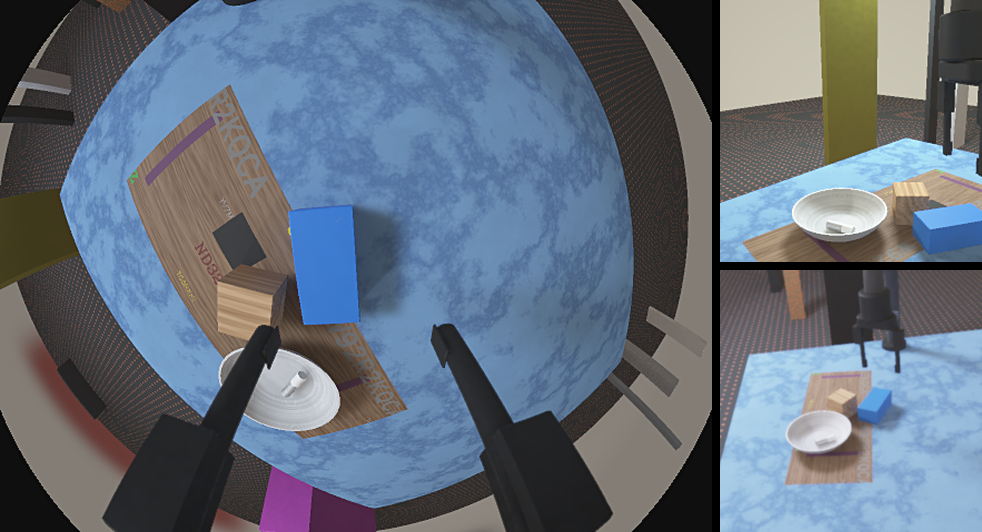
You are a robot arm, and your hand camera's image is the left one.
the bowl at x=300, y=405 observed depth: 30.8cm
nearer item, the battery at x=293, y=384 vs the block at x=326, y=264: the block
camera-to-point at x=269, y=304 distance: 20.5cm
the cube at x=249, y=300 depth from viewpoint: 20.4cm
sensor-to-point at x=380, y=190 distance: 23.6cm
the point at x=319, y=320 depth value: 22.7cm
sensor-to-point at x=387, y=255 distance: 25.6cm
